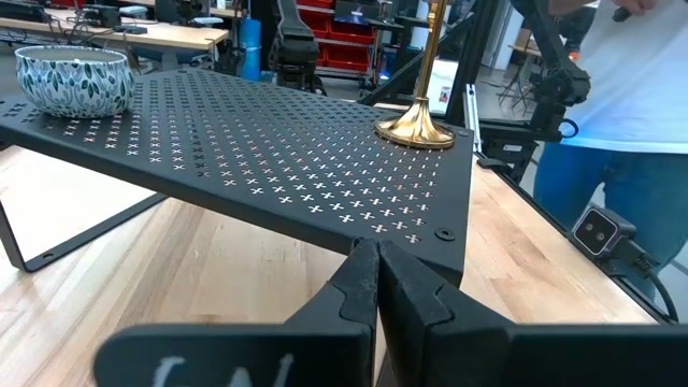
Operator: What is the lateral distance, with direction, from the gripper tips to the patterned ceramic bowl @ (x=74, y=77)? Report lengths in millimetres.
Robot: 175 mm left, approximately.
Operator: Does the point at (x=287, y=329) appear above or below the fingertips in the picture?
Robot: In the picture, the point at (x=287, y=329) is below the fingertips.
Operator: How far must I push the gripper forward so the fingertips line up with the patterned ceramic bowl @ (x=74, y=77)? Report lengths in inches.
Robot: The patterned ceramic bowl @ (x=74, y=77) is 4.8 in ahead.
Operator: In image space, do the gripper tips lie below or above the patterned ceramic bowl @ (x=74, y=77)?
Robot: In the photo, the gripper tips are below the patterned ceramic bowl @ (x=74, y=77).
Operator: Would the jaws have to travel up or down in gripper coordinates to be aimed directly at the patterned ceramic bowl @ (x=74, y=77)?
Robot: To aim directly at the patterned ceramic bowl @ (x=74, y=77), the end effector must shift, in its own frame, up.
